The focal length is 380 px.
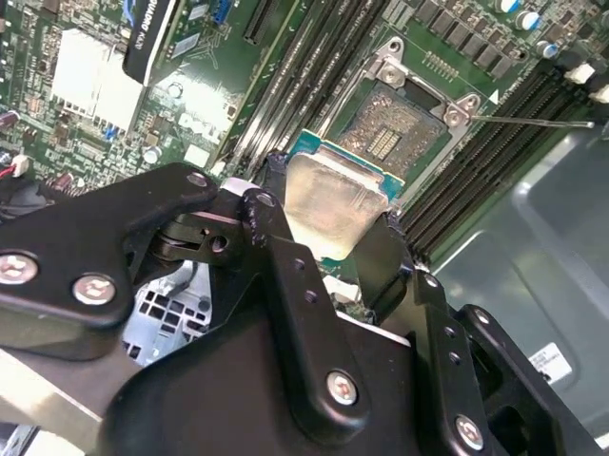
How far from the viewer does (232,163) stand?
233mm

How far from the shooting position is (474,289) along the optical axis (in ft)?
0.79

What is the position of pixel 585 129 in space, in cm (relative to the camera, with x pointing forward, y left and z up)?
(21.9, -16.6, 5.7)

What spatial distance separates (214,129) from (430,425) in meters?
0.20

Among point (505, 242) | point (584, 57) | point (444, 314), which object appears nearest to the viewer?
point (444, 314)

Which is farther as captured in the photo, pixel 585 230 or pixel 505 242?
pixel 505 242

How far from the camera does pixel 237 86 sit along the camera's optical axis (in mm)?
214

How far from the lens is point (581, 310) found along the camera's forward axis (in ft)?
0.57

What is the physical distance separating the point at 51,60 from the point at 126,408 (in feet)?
0.74

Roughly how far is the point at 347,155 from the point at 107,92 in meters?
0.15

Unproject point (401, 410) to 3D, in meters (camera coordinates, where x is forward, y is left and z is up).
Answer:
(0.072, -0.019, -0.036)

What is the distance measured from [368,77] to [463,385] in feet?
0.57

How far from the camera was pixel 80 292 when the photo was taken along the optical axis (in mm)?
58

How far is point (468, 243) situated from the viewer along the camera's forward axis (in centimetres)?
26.3

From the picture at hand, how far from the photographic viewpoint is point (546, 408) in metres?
0.09

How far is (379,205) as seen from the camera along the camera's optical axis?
0.482ft

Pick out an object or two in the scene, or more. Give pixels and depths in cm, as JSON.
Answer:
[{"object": "locking lever", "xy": [533, 122], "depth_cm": 21.2}, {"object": "cpu", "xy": [328, 203], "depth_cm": 14.7}]

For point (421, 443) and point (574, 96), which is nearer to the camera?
point (421, 443)
